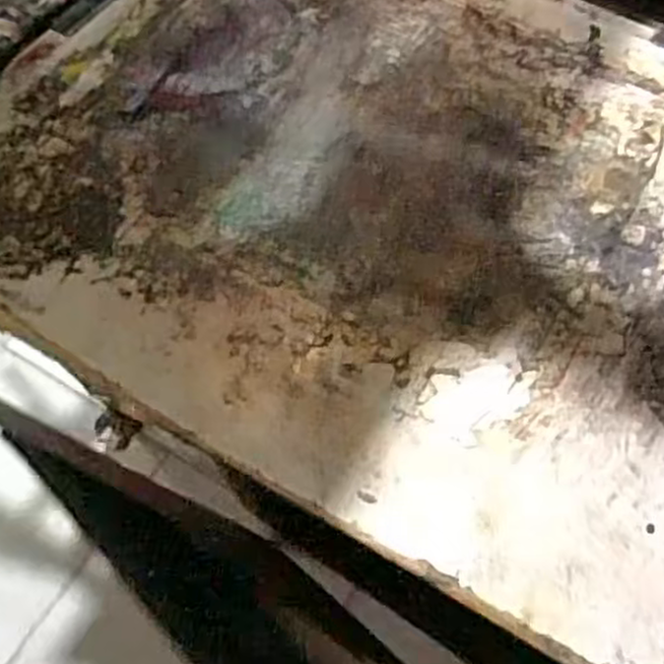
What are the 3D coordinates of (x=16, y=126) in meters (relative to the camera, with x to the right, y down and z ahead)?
(-0.289, -0.196, 0.763)

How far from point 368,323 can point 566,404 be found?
17.6 centimetres

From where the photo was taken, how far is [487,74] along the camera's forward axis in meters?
0.748

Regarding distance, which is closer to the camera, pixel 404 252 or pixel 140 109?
pixel 404 252

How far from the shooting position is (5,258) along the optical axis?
2.301 ft

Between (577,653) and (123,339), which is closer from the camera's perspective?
(577,653)

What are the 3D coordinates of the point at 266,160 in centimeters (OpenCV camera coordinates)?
(-5.7, -16.4, 72.3)

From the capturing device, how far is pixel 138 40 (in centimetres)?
80.4

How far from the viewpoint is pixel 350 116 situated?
0.734m

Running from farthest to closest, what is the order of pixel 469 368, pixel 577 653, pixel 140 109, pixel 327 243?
pixel 140 109 → pixel 327 243 → pixel 469 368 → pixel 577 653

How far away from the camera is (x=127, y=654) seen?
4.138 ft

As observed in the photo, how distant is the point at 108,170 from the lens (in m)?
0.735

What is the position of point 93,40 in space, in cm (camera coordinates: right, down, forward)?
(-23.8, -30.1, 81.1)

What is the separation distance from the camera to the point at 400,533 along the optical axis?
557 mm

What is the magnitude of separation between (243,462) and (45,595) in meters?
0.879

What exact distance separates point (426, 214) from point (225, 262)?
18.1 centimetres

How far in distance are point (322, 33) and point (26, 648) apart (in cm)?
104.9

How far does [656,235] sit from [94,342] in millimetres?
487

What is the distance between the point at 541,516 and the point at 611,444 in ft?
0.261

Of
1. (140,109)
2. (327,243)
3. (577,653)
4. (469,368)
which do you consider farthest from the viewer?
(140,109)

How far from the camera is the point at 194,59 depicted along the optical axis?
30.89 inches

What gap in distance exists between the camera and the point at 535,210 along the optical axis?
66.3 centimetres

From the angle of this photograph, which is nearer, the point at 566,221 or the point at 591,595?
the point at 591,595
